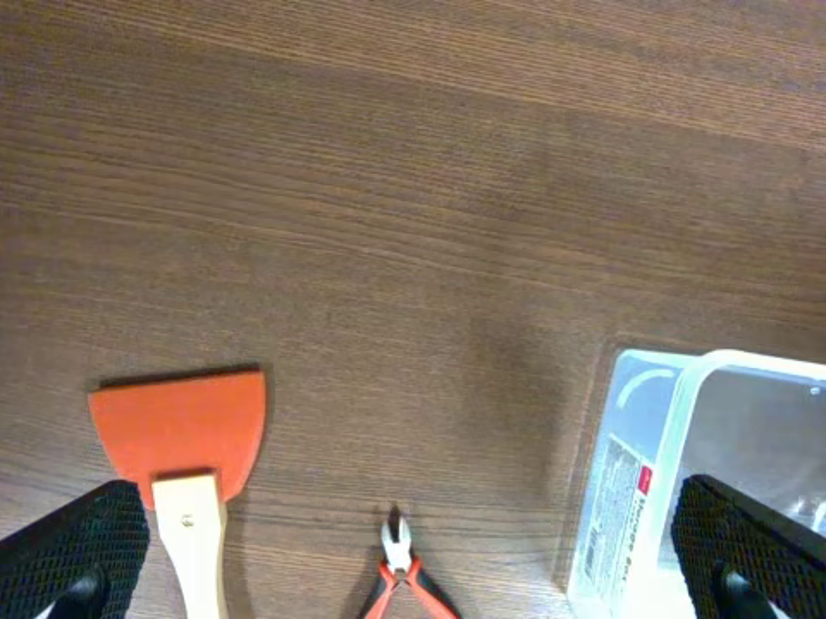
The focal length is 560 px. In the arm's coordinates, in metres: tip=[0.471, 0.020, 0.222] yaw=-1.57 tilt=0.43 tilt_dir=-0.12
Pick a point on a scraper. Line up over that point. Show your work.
Scraper: pixel (181, 422)
Going straight down, the gripper lands at: (391, 356)
Error right in the image ≈ -0.119 m
Error up in the image ≈ -0.037 m
Image right, in the arm's axes = (cos(yaw), sin(yaw)) = (cos(-1.57), sin(-1.57)) = (0.001, -1.000)
Image up, in the arm's axes = (-sin(yaw), cos(yaw)) = (1.000, 0.001)
Move = error right * image right + error up * image up = -0.119 * (0.001, -1.000) + (-0.037) * (1.000, 0.001) = (-0.037, 0.119) m
New position = tip + move = (0.471, 0.020) + (-0.037, 0.119) = (0.434, 0.139) m
Length of the move = sqrt((-0.037)^2 + 0.119^2) = 0.125 m
Already lined up (within 0.02 m)? 0.125 >= 0.02, so no
